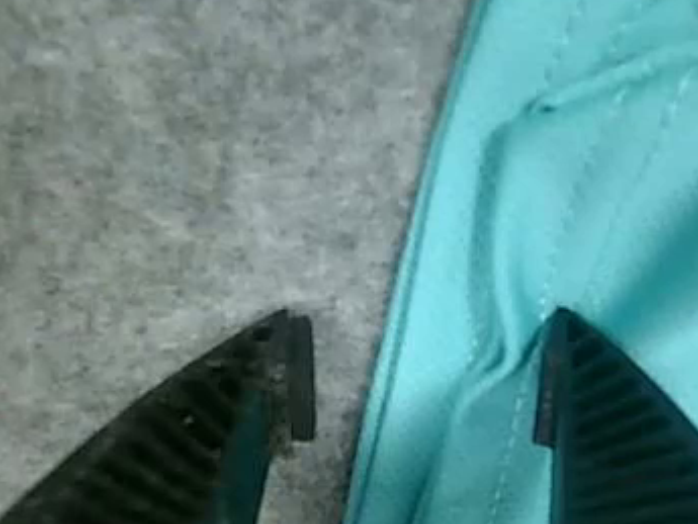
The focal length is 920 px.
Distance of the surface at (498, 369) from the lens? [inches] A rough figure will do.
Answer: 5 inches
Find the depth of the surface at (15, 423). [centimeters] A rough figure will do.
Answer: 13 centimeters
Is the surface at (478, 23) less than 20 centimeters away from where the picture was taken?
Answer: yes
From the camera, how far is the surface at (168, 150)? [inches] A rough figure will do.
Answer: 4 inches
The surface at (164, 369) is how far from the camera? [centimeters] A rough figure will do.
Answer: 13 centimeters
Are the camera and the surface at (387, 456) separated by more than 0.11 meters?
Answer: yes
